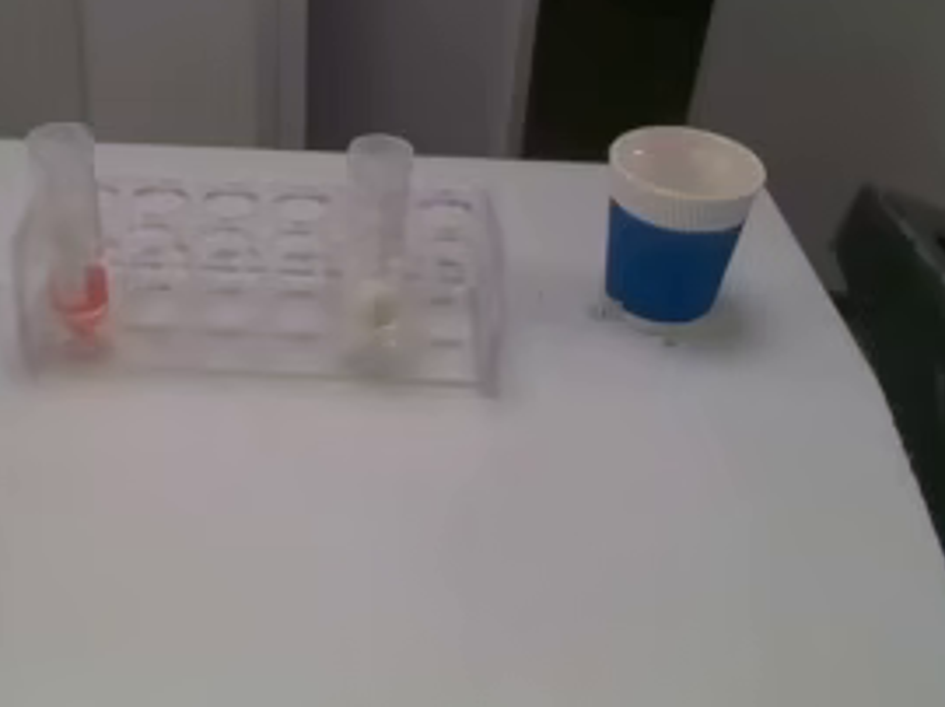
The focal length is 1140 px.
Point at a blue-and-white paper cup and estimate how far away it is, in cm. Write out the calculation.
Position in the image: (687, 176)
Edges: (681, 325), (689, 129)
Size in the image = sqrt((689 - 681)^2 + (325 - 129)^2) = 196 px
Actual size: about 10.3 cm
Distance from the camera = focal length * actual size / size in the image = 1140 * 10.3 / 196 = 59.9 cm
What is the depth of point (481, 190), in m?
0.67
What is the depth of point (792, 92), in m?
1.64
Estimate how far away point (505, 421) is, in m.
0.54
